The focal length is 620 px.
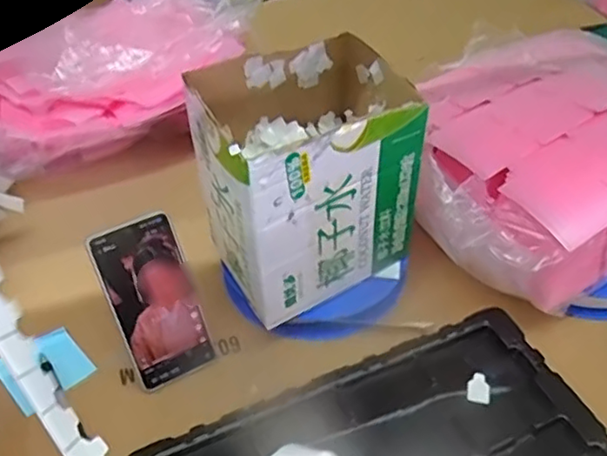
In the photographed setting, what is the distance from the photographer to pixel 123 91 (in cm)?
88.0

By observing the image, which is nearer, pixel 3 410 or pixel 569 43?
pixel 3 410

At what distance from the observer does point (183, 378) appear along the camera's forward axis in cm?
60.0

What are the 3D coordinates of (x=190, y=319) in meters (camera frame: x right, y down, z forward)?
(-0.109, 0.089, 0.602)

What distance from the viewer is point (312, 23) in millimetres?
1224

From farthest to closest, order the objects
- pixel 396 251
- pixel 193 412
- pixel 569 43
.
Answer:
pixel 569 43 > pixel 396 251 > pixel 193 412

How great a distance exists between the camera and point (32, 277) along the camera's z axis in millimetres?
787

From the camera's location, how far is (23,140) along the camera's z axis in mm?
784

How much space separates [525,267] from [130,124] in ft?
1.769

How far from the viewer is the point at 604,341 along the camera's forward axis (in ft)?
2.105

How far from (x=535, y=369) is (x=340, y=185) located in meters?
0.242

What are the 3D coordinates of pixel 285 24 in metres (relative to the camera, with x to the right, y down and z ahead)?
(-0.035, -0.394, 1.207)

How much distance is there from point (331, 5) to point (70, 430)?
42.61 inches

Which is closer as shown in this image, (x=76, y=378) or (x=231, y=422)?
(x=231, y=422)

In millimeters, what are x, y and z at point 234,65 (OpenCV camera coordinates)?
(-63, -149, 571)

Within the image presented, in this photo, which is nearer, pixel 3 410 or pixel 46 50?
pixel 3 410

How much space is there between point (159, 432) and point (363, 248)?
0.257 m

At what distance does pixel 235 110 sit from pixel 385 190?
0.534 ft

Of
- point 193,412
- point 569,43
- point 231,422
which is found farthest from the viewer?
point 569,43

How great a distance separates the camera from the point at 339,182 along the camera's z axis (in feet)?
1.775

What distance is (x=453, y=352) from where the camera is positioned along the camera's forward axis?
0.683m

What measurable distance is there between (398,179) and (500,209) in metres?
0.097

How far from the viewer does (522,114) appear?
654 millimetres
